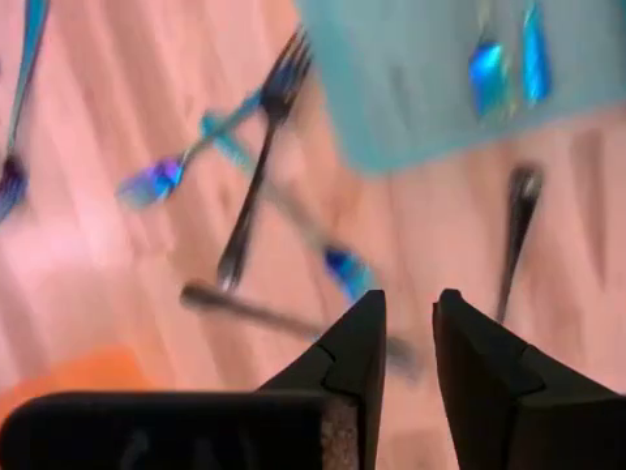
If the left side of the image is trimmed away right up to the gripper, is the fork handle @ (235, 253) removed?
yes

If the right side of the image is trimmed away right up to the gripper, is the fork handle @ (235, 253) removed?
no

